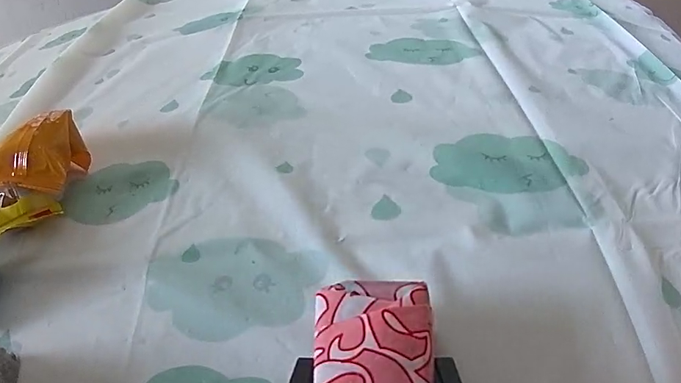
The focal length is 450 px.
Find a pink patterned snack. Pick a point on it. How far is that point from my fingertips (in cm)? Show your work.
Where the fingertips would meet: pixel (375, 376), depth ~ 12.9 cm
Pink patterned snack: pixel (374, 328), depth ~ 11.1 cm
Forward = object depth - fingertip depth = 11.1 - 12.9 = -1.8 cm
Right of the fingertips ~ 0.0 cm
Down from the fingertips ~ -1.7 cm
Distance = sqrt(forward**2 + right**2 + down**2) = sqrt((-1.8)**2 + 0.0**2 + (-1.7)**2) = 2.5 cm
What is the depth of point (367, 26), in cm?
29.7
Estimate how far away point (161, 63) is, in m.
0.282
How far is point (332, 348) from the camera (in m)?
0.109
